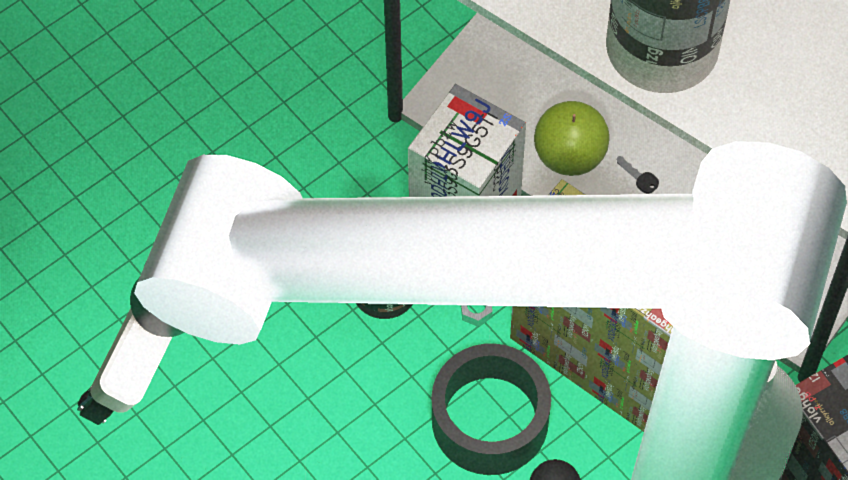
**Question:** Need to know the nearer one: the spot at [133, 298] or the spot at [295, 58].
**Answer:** In the comparison between the spot at [133, 298] and the spot at [295, 58], the closer to the camera is the spot at [133, 298].

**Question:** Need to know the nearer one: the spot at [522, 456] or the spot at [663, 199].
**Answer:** In the comparison between the spot at [522, 456] and the spot at [663, 199], the closer to the camera is the spot at [663, 199].

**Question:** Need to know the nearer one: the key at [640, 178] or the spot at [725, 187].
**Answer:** In the comparison between the key at [640, 178] and the spot at [725, 187], the closer to the camera is the spot at [725, 187].

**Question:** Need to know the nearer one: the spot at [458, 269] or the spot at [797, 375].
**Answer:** In the comparison between the spot at [458, 269] and the spot at [797, 375], the closer to the camera is the spot at [458, 269].

